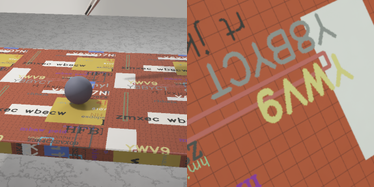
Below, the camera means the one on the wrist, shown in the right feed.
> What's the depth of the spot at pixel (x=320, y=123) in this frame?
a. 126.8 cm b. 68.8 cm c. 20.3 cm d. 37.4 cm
d.
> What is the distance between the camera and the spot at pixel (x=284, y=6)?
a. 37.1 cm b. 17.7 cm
a.
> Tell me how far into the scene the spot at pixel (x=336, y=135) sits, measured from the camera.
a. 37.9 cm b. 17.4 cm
a.
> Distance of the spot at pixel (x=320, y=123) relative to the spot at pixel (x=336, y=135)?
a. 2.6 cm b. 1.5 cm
b.
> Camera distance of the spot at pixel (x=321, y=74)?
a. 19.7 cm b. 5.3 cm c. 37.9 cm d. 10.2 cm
c.
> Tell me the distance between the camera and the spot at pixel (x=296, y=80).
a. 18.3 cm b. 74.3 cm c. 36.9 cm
c.
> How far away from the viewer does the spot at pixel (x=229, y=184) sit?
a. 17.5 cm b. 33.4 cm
b.
